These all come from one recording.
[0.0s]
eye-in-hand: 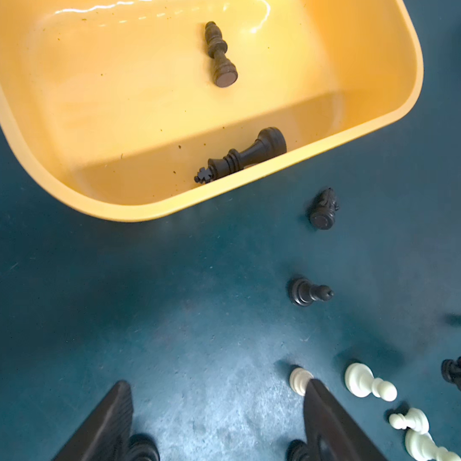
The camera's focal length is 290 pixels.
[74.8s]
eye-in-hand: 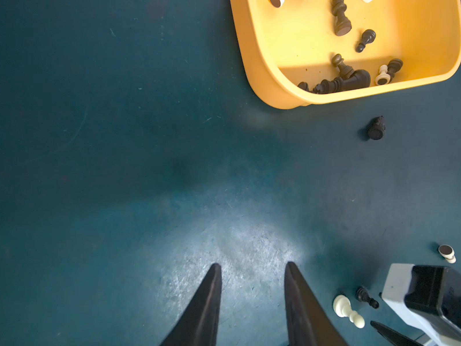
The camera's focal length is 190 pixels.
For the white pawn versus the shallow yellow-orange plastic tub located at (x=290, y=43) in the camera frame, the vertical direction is down.
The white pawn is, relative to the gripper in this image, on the right.
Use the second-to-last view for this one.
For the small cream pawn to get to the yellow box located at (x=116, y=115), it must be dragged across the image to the left.
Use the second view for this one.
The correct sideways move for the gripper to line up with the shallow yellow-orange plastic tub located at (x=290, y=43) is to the right.
